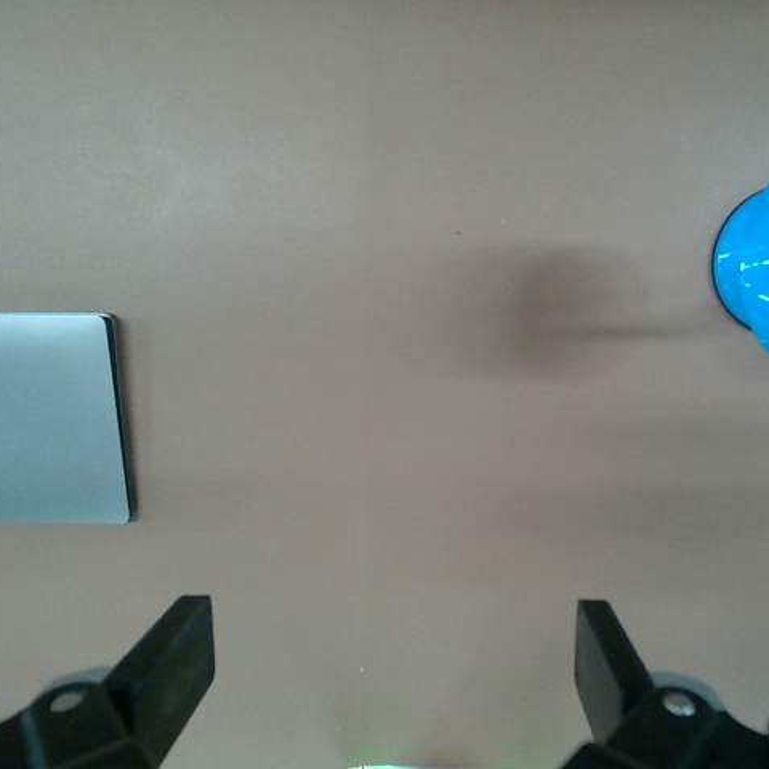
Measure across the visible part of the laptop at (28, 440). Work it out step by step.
Physical size ≈ 21.2 cm
Edges: (28, 313), (28, 521)
Apparent size = 521 - 313 = 208 px
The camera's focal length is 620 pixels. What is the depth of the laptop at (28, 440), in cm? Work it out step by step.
Depth = focal length × physical size / apparent size = 620 × 21.2 / 208 = 63.2 cm
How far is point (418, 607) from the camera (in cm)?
65.1
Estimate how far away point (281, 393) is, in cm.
60.8
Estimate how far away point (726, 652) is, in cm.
66.1
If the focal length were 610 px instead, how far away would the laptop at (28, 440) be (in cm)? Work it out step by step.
Depth = focal length × physical size / apparent size = 610 × 21.2 / 208 = 62.2 cm
